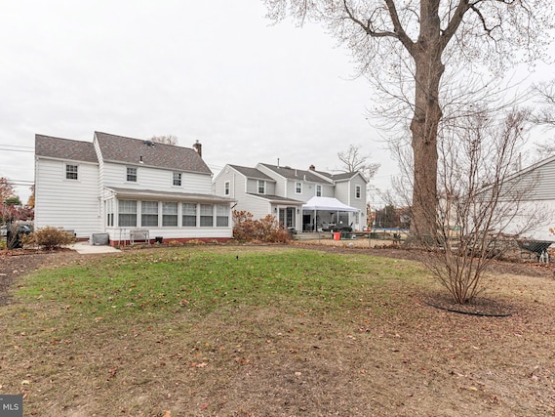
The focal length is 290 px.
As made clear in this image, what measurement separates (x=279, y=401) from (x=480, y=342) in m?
2.90

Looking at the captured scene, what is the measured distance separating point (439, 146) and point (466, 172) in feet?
1.99

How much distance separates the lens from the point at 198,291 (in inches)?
227

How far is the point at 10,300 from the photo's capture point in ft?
16.7

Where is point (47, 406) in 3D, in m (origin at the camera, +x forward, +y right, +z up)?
(2.24, -1.83, -1.57)

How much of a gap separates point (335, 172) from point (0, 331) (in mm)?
40956

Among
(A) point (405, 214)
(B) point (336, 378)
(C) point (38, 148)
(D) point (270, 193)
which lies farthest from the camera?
(D) point (270, 193)

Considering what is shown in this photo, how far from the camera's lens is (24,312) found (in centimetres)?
446

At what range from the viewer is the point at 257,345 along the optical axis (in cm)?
349

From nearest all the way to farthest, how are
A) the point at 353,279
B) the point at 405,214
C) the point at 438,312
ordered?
the point at 438,312 < the point at 405,214 < the point at 353,279

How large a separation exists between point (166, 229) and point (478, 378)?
16400mm

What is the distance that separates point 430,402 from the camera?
2.44m

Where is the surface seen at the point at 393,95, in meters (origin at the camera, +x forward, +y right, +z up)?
(8.69, 3.39, 3.32)

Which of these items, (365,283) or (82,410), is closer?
(82,410)

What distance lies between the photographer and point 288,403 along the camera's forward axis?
7.80 ft

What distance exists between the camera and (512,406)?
2432 millimetres

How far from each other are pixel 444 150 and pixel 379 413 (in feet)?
13.8

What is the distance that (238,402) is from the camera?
2.36 m

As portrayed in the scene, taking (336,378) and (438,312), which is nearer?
(336,378)

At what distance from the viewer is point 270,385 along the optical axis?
8.67 feet

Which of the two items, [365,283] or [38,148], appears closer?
[365,283]

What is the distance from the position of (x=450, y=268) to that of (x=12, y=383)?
6.16m

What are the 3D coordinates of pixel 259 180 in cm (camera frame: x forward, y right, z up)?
(2647, -164, 256)
